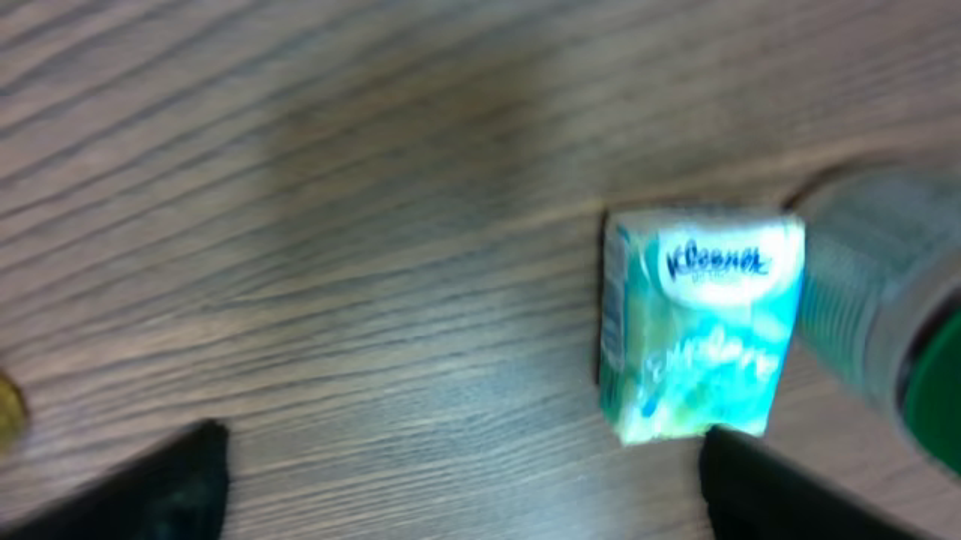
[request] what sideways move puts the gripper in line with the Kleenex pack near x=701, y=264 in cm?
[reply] 6.3 to the right
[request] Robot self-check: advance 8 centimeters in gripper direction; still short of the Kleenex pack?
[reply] No.
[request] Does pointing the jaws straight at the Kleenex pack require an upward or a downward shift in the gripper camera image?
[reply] up
